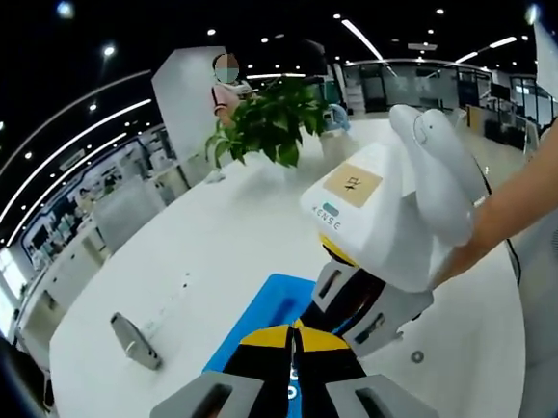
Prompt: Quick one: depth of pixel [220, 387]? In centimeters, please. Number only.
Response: 4.3

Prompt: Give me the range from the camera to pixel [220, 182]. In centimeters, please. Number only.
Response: 92.4

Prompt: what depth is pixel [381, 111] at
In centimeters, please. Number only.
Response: 462.4

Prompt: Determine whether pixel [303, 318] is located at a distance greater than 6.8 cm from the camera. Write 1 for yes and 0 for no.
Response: 1

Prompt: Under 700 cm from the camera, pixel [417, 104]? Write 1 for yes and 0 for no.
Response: 1

